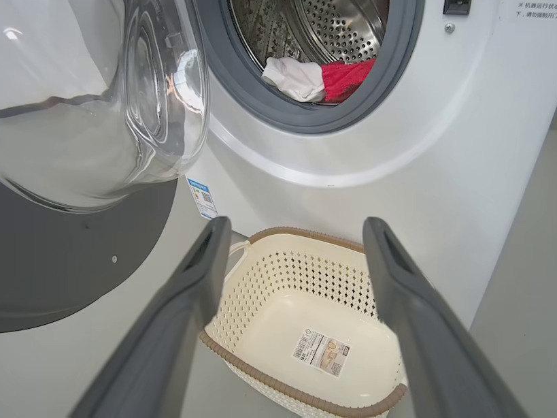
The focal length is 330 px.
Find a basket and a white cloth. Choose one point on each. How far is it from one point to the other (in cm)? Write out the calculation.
Basket: at (296, 333), depth ≈ 57.8 cm
White cloth: at (294, 76), depth ≈ 53.4 cm
Gap in the image plane ≈ 43.1 cm
Depth gap = 57.8 − 53.4 = 4.4 cm
Distance = √(gap in the image plane² + depth gap²) = √(43.1² + 4.4²) = 43.3 cm
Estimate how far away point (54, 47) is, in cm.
23.1
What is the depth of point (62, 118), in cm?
24.6
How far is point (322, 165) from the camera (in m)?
0.505
